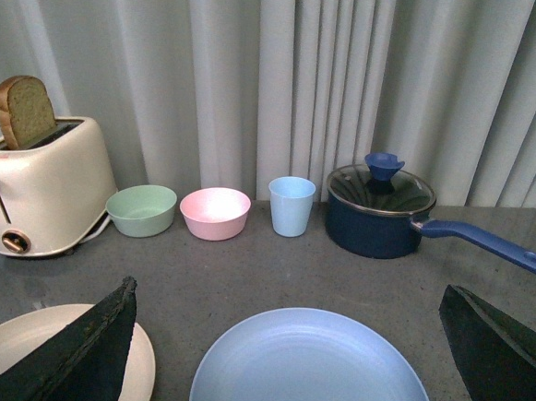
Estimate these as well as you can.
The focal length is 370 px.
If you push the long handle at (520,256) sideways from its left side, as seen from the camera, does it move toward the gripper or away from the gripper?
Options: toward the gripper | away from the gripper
away from the gripper
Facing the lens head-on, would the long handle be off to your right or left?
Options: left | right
left
